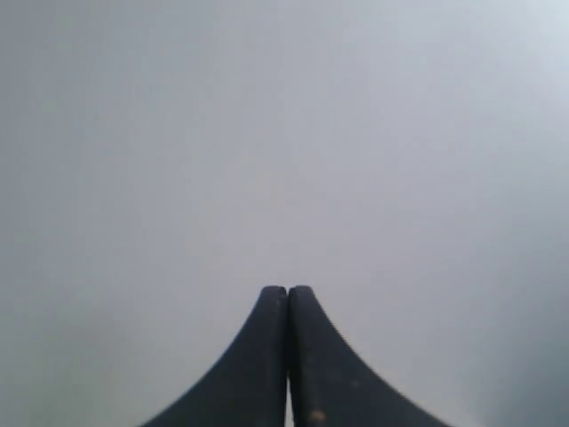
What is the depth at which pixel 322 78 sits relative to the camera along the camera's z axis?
64.5 centimetres

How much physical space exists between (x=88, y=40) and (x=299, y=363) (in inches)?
25.69

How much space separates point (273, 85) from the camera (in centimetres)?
64.4

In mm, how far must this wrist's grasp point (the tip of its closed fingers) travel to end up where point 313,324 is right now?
27

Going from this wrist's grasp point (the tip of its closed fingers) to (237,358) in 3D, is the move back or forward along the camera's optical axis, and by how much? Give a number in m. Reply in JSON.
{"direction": "back", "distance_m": 0.040}

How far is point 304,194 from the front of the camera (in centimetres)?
66.5

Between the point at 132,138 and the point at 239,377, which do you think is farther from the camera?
the point at 132,138

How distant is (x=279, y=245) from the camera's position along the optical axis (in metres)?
0.67

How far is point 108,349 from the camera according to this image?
2.138 feet

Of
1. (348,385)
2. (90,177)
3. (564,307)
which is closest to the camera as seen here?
(348,385)

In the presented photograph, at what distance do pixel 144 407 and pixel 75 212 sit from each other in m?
0.31

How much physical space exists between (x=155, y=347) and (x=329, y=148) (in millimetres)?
396

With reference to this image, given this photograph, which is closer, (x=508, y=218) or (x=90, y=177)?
(x=90, y=177)

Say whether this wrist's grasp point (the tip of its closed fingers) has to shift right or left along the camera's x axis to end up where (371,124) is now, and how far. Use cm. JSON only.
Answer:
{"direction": "right", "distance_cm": 13.0}

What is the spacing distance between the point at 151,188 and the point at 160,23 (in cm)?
23.5

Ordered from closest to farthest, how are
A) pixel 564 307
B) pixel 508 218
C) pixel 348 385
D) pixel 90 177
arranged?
pixel 348 385
pixel 90 177
pixel 508 218
pixel 564 307

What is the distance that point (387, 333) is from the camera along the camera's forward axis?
70.1cm

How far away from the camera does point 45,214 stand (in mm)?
630

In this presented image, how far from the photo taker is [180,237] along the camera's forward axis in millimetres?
659

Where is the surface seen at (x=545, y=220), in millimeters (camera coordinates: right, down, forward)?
(407, 38, 687)

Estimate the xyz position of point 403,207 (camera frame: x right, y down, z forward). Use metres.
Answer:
(0.185, 0.018, 0.676)

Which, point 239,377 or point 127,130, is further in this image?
point 127,130

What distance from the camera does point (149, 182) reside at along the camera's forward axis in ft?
2.11

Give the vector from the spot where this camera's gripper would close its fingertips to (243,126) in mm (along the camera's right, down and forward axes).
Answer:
(-61, -136, 527)

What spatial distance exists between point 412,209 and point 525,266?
20.8cm

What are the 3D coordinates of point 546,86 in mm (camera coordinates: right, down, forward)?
(399, -166, 671)

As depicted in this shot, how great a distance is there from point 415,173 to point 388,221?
8.2 centimetres
